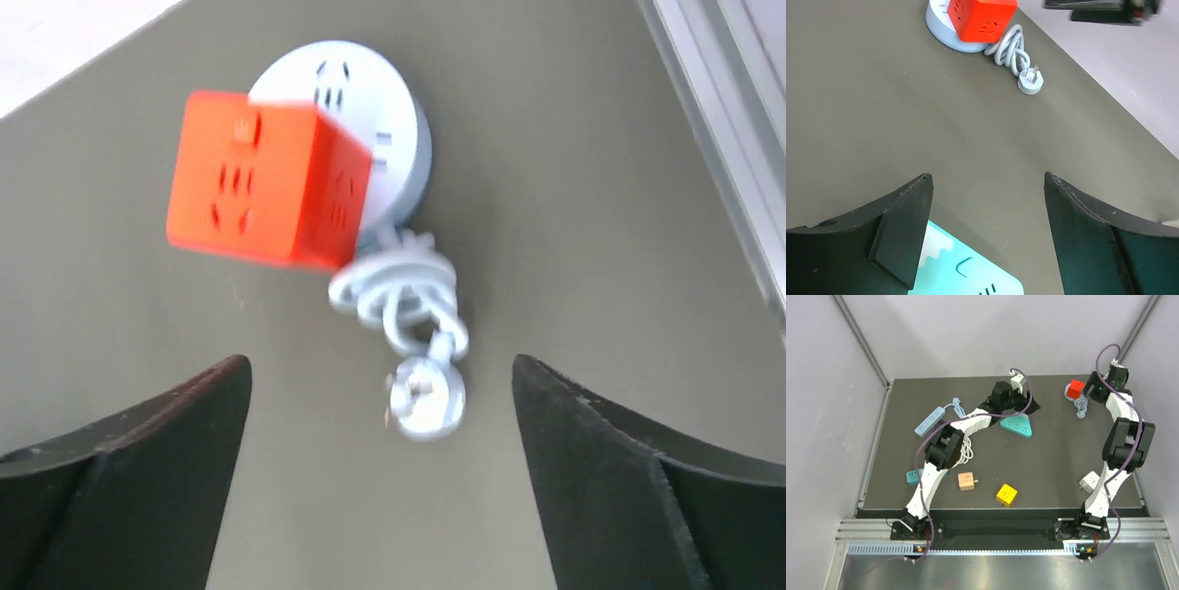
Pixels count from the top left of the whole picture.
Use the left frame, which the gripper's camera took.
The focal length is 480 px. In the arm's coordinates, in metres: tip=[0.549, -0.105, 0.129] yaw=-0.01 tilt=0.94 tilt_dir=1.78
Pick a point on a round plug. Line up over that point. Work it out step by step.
Round plug: pixel (426, 396)
Spot straight below the gripper: (435, 345)
Gap right in the picture ≈ -0.005 m
Gap up in the picture ≈ -0.024 m
Picture right, in the arm's axes = (cos(yaw), sin(yaw)) = (cos(-0.01), sin(-0.01)) = (1.000, -0.010)
Picture up, in the arm's axes = (-sin(yaw), cos(yaw)) = (0.010, 1.000)
Move = gap right × picture right + gap up × picture up = -0.005 × (1.000, -0.010) + (-0.024) × (0.010, 1.000) = (-0.005, -0.024) m
Target = tip + move = (0.549, -0.105) + (-0.005, -0.024) = (0.544, -0.129) m
Length of the move = √((-0.005)² + (-0.024)²) = 0.025 m
Already lined up (within 0.02 m)? 0.025 ≥ 0.02, so no
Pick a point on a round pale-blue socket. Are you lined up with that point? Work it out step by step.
Round pale-blue socket: pixel (369, 104)
Spot straight below the gripper: (435, 345)
Gap right in the picture ≈ -0.026 m
Gap up in the picture ≈ 0.113 m
Picture right, in the arm's axes = (cos(yaw), sin(yaw)) = (cos(-0.01), sin(-0.01)) = (1.000, -0.010)
Picture up, in the arm's axes = (-sin(yaw), cos(yaw)) = (0.010, 1.000)
Move = gap right × picture right + gap up × picture up = -0.026 × (1.000, -0.010) + 0.113 × (0.010, 1.000) = (-0.025, 0.113) m
Target = tip + move = (0.549, -0.105) + (-0.025, 0.113) = (0.524, 0.008) m
Length of the move = √((-0.025)² + 0.113²) = 0.116 m
Lined up (within 0.02 m)? 0.116 ≥ 0.02, so no
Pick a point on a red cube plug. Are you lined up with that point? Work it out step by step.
Red cube plug: pixel (265, 180)
Spot straight below the gripper: (435, 345)
Gap right in the picture ≈ -0.049 m
Gap up in the picture ≈ 0.065 m
Picture right, in the arm's axes = (cos(yaw), sin(yaw)) = (cos(-0.01), sin(-0.01)) = (1.000, -0.010)
Picture up, in the arm's axes = (-sin(yaw), cos(yaw)) = (0.010, 1.000)
Move = gap right × picture right + gap up × picture up = -0.049 × (1.000, -0.010) + 0.065 × (0.010, 1.000) = (-0.048, 0.065) m
Target = tip + move = (0.549, -0.105) + (-0.048, 0.065) = (0.501, -0.040) m
Length of the move = √((-0.048)² + 0.065²) = 0.081 m
Lined up (within 0.02 m)? 0.081 ≥ 0.02, so no
